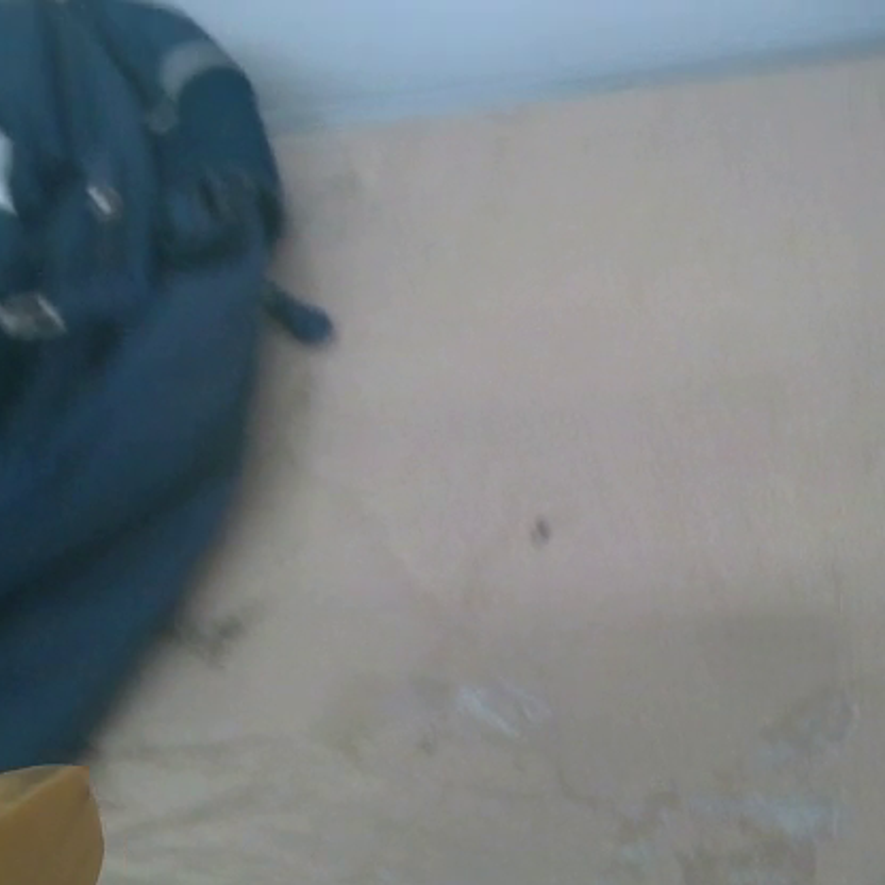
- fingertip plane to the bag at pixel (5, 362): 14.0 centimeters
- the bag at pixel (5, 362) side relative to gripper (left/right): Left
